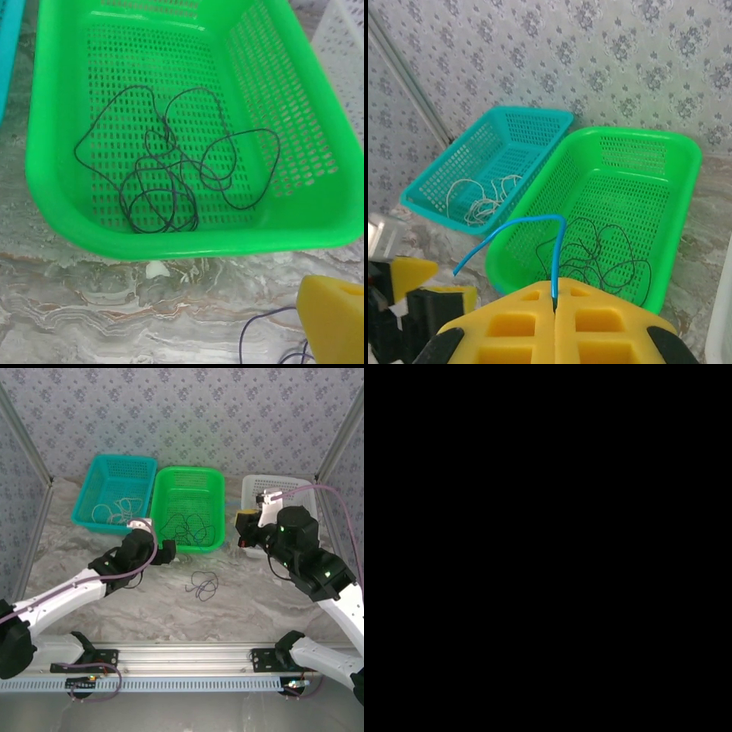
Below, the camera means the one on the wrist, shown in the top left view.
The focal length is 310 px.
What distance is the teal basket at (6, 70) from the robot's fingertips? 0.177 meters
Which direction along each gripper axis, and how far, to get the fingertips on the green basket at (45, 147)? Left: 0.063 meters, up: 0.007 meters, forward: 0.110 meters
